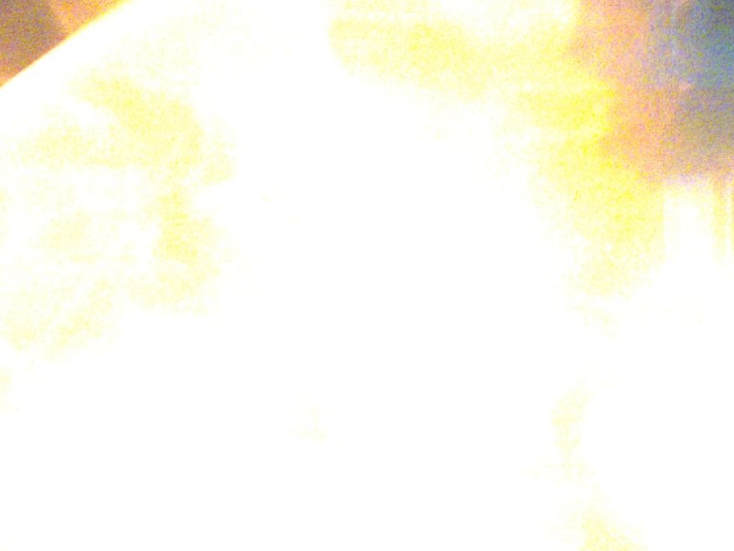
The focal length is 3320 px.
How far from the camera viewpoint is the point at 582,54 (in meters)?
53.7

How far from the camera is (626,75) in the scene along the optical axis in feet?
175

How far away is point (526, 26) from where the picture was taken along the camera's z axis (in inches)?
2120

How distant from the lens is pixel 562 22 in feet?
176

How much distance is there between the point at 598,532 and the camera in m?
8.04

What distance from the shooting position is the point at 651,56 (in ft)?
175
